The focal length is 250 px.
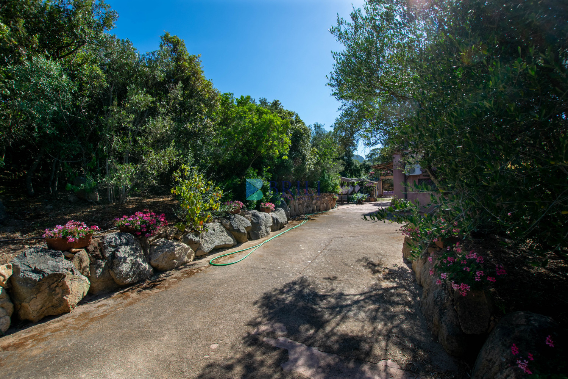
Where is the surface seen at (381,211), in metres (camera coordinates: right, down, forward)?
(1.14, 0.26, 2.91)

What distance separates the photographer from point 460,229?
2.31m

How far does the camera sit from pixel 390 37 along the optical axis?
4.66 meters

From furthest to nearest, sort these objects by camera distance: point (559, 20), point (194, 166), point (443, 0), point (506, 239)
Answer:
point (194, 166)
point (506, 239)
point (443, 0)
point (559, 20)

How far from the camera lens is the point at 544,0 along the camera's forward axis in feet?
8.34

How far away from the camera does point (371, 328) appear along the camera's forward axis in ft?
11.0

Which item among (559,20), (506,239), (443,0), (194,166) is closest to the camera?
(559,20)

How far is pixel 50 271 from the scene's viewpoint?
365 centimetres

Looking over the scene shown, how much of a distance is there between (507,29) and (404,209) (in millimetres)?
2463

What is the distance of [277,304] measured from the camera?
13.2 ft

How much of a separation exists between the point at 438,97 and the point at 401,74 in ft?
6.63

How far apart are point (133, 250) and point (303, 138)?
11283mm

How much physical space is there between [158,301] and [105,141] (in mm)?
4289

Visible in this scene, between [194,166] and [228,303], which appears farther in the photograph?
[194,166]

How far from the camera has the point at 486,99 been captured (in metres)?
2.15

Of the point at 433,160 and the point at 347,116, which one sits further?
the point at 347,116

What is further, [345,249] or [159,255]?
[345,249]

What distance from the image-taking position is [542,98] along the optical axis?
2123 mm

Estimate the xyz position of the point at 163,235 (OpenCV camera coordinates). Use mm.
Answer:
(-2719, 1040, 5621)

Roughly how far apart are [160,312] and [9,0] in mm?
7614

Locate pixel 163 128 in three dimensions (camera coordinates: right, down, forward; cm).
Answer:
(-325, -165, 671)

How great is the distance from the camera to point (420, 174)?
11727 mm

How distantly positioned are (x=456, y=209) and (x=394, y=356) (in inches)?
71.8
